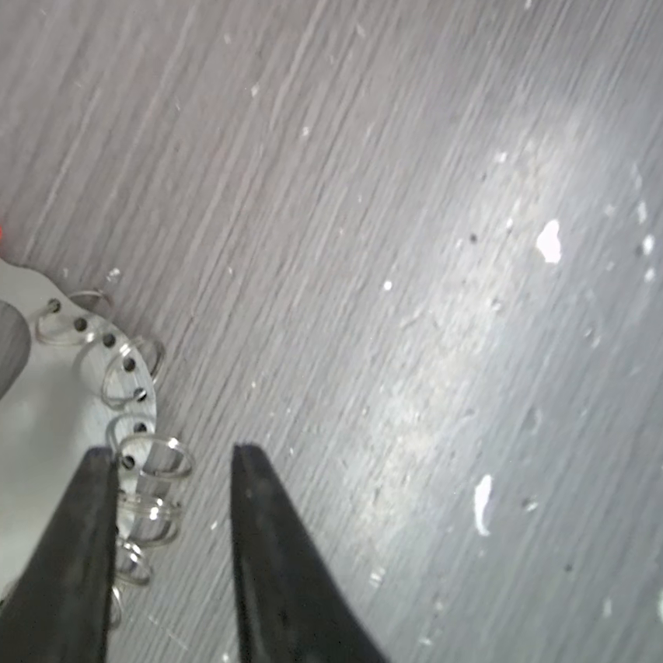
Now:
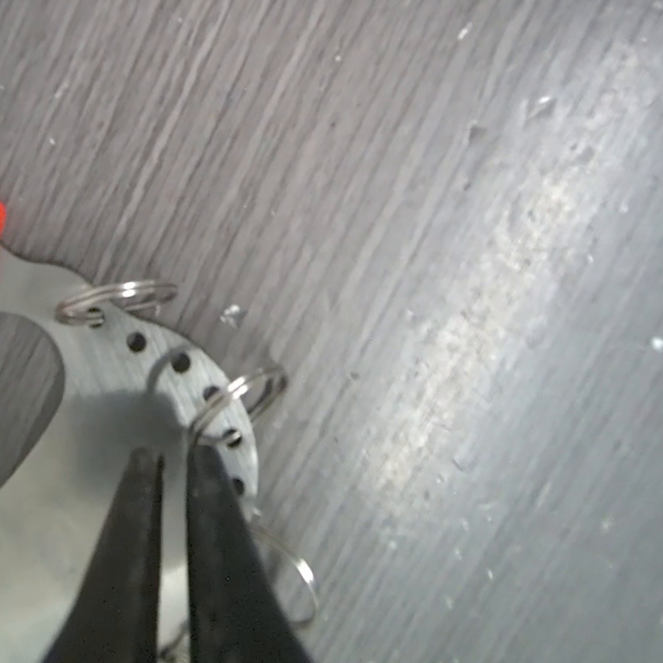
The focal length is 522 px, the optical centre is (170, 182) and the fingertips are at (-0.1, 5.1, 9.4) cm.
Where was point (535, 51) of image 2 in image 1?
[298, 100]
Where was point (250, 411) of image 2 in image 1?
[151, 375]
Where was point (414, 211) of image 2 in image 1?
[230, 204]
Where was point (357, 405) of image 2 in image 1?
[213, 368]
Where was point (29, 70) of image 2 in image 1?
out of view
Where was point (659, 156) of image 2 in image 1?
[378, 166]
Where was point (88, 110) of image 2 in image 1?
[19, 142]
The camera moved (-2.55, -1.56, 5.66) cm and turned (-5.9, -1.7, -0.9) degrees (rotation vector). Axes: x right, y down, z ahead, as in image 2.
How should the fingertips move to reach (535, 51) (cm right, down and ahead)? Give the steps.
In image 1: (298, 100)
Lens distortion: small
With the camera's turn undone = (298, 100) rotated by (5.9, 1.7, 0.9) degrees = (319, 45)
Parallax in x = 319 − 535 = -216 px
Pixels from centre = 319 − 170 = 149 px
Depth = (focal length × move right − pixels from centre × move ahead) ÷ parallax = (522 × (-2.55) − 149 × 5.66) ÷ (-216) = (-1331.1 − 843.34) ÷ (-216) = -2174.44 ÷ (-216) = 10.1 cm
Right of the camera ≈ 7.1 cm
Down from the camera ≈ -2.3 cm
From the fingertips = (right, down, depth) − fingertips = (7.1, -2.3, 10.1) − (-0.1, 5.1, 9.4) = (7.2, -7.4, 0.7) cm
Is that point where the fingertips would close? no
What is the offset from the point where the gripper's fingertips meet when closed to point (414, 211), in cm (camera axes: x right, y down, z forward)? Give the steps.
In image 1: (230, 204)
Lens distortion: small
With the camera's turn undone = (230, 204) rotated by (5.9, 1.7, 0.9) degrees = (246, 151)
Parallax in x = 246 − 414 = -168 px
Pixels from centre = 246 − 170 = 76 px
Depth = (focal length × move right − pixels from centre × move ahead) ÷ parallax = (522 × (-2.55) − 76 × 5.66) ÷ (-168) = (-1331.1 − 430.16) ÷ (-168) = -1761.26 ÷ (-168) = 10.5 cm
Right of the camera = (x − centre x) × depth ÷ focal length = (414 − 170) × 10.5 ÷ 522 = 4.9 cm
Down from the camera = (y − centre y) × depth ÷ focal length = (211 − 182) × 10.5 ÷ 522 = 0.6 cm
From the fingertips = (right, down, depth) − fingertips = (4.9, 0.6, 10.5) − (-0.1, 5.1, 9.4) = (5.0, -4.5, 1.1) cm
Is that point where the fingertips would close? no
